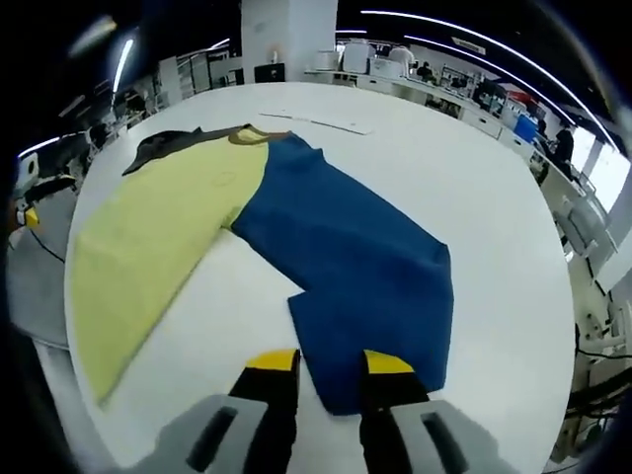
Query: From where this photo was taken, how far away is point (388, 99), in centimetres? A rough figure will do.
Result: Estimated at 62 centimetres.
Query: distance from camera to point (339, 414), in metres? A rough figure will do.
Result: The camera is 0.10 metres from point (339, 414).
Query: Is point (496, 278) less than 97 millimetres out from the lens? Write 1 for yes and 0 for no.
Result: 0
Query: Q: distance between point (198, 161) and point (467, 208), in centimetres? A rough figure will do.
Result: ~40 centimetres
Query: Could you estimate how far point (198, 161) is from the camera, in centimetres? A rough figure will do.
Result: Roughly 27 centimetres.
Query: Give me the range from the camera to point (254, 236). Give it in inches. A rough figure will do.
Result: About 7 inches from the camera.
